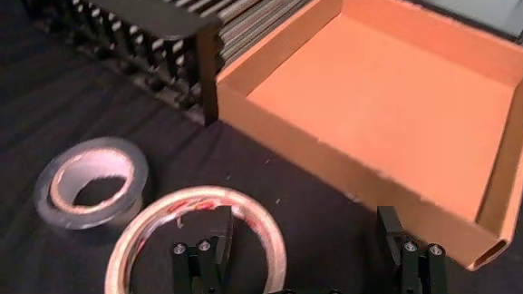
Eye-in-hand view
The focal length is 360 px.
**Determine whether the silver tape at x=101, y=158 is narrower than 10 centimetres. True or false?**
true

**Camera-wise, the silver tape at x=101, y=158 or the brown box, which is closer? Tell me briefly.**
I'd say the silver tape.

